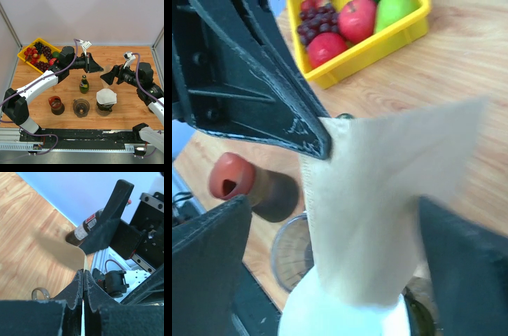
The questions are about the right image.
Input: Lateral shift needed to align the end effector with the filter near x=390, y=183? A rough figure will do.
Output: right by 3 cm
